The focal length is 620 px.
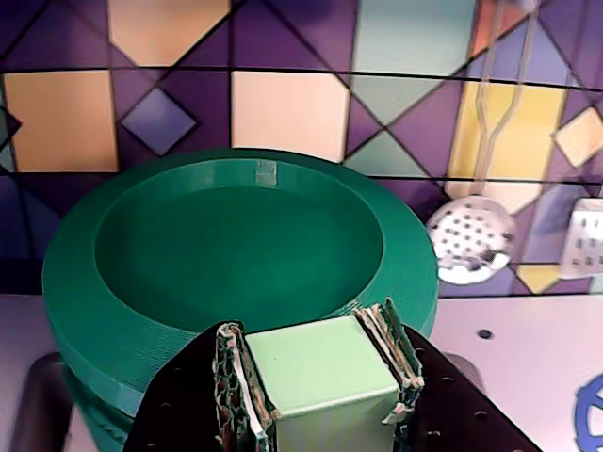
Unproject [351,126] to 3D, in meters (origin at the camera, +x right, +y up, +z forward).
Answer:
(0.016, 0.054, 0.347)

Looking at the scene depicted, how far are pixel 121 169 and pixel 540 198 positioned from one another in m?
0.26

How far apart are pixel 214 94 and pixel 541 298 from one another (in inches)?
10.07

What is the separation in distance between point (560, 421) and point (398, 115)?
190 millimetres

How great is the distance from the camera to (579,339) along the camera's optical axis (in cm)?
37.8

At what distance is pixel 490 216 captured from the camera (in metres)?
0.37

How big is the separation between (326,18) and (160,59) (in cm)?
8.9

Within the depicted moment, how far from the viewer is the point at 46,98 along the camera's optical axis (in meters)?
0.32

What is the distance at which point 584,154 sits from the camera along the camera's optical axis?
37.4 cm

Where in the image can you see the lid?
(240,247)

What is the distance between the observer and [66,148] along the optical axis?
334mm

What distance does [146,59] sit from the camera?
316 millimetres

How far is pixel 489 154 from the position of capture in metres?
0.36

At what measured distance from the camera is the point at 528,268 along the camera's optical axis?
0.41 meters

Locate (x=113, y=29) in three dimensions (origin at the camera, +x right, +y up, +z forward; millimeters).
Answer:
(-107, 99, 306)
